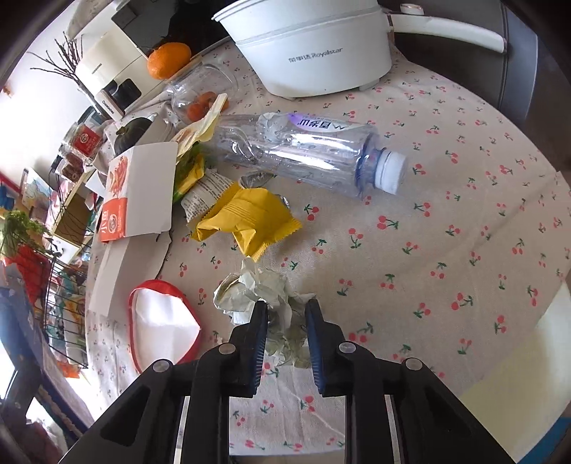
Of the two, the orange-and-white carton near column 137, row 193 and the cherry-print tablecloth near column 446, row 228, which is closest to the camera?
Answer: The cherry-print tablecloth.
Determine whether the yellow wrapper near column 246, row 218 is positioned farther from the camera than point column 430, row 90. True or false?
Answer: False.
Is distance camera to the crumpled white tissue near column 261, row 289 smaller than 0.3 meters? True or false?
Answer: True.
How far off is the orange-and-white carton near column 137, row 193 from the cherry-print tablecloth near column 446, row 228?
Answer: About 31.3 centimeters.
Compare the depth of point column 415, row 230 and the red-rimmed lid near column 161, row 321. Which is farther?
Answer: The red-rimmed lid near column 161, row 321.
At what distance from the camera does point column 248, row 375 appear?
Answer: About 6.7 centimeters.
